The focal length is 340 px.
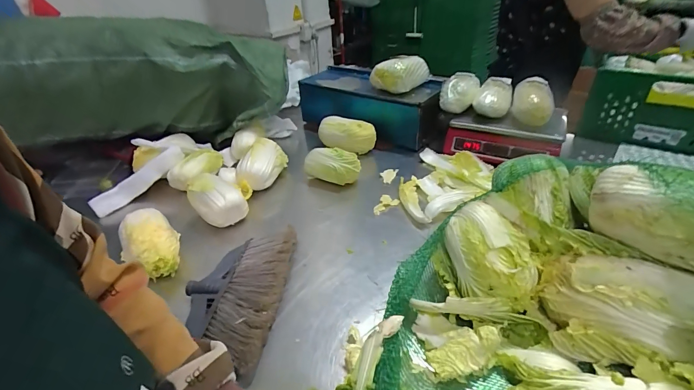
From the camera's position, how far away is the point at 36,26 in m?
0.873

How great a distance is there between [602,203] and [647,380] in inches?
8.61

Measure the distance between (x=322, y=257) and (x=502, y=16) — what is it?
108.8 centimetres

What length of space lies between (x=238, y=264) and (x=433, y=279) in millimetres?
370

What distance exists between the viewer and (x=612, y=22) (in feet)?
3.342

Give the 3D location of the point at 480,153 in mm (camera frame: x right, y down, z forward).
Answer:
(374, -116, 958)

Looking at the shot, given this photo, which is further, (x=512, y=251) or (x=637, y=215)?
(x=512, y=251)

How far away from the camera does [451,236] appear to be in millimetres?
584

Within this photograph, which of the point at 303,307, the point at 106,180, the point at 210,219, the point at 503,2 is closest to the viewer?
the point at 303,307

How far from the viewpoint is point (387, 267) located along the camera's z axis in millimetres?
681

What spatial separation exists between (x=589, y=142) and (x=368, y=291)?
3.043 feet

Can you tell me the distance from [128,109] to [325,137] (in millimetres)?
557

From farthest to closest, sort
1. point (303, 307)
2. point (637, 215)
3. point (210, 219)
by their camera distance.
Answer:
point (210, 219), point (303, 307), point (637, 215)

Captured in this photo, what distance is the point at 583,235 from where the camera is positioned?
0.508 meters

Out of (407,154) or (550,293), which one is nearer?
(550,293)

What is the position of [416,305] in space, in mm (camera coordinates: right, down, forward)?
(114, 181, 560)

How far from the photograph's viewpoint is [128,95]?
937mm

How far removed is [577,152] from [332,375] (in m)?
1.040

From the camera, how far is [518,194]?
0.636m

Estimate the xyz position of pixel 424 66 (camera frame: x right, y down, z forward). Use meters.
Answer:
(0.242, -0.399, 1.065)

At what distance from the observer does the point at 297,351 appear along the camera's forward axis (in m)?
0.550

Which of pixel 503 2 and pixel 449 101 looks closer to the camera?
pixel 449 101

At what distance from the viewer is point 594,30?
3.372 feet
